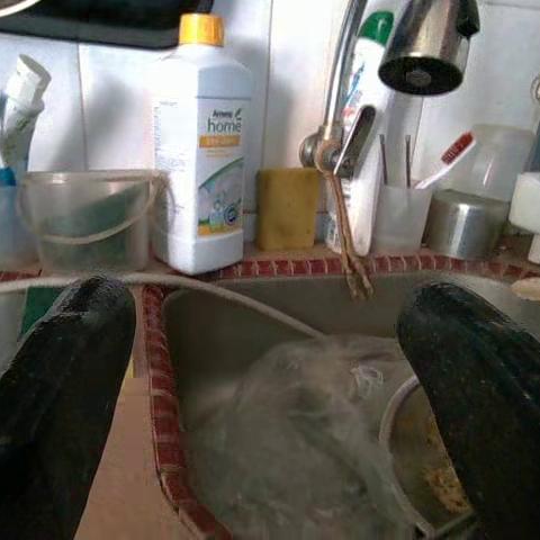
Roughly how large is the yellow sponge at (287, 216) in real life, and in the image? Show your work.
Physical size ≈ 9.0 cm
Endpoints: (287, 250), (289, 168)
Size in pixels = √((289 − 287)² + (250 − 168)²) = 82 px
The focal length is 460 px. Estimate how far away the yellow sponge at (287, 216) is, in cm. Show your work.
Distance = focal length × physical size ÷ size in pixels = 460 × 9.0 ÷ 82 = 50.5 cm
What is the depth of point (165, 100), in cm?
39.8
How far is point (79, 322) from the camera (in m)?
0.076
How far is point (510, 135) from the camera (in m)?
0.510
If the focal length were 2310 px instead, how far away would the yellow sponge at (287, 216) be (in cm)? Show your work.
Distance = focal length × physical size ÷ size in pixels = 2310 × 9.0 ÷ 82 = 253.5 cm
